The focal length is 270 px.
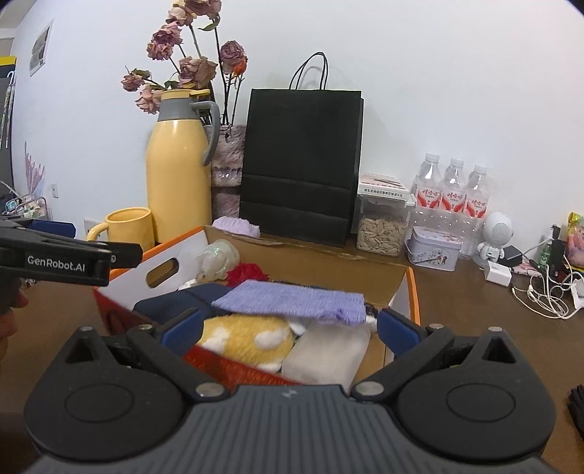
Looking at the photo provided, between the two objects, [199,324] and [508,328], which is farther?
[508,328]

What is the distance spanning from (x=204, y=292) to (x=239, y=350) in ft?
0.370

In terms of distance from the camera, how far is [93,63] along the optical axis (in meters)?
0.751

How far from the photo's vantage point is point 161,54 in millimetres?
480

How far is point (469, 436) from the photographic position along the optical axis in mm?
34

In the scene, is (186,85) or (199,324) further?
(186,85)

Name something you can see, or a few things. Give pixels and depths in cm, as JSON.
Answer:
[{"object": "yellow spotted plush", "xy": [248, 339], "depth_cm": 22.9}, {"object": "purple cloth", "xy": [292, 301], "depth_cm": 25.8}, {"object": "box", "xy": [411, 288], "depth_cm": 29.3}, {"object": "white pouch", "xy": [329, 356], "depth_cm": 23.1}]

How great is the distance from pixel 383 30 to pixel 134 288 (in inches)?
28.25

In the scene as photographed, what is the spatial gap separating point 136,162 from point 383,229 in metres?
0.841

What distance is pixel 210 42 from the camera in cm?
60.1

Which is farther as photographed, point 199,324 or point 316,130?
point 316,130

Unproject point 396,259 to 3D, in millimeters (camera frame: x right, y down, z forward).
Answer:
(217, 32, 533)

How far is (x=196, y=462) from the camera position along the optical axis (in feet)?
0.108

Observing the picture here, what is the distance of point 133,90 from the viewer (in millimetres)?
558

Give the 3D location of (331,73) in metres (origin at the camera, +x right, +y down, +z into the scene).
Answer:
(0.095, -0.407, 0.554)

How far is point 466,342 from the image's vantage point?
0.075 metres

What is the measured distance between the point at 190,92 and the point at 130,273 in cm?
35.9

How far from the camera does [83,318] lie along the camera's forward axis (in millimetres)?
281
